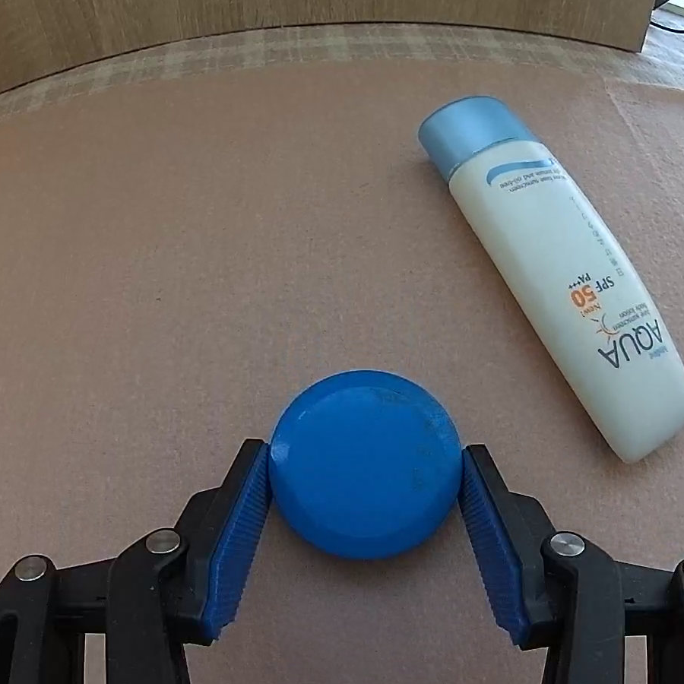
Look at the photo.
What would you say the width of the round blue lid at (364, 454) is in mm?
=> 47 mm
How far does the camera sit from the round blue lid at (364, 454) in mm?
=> 111 mm
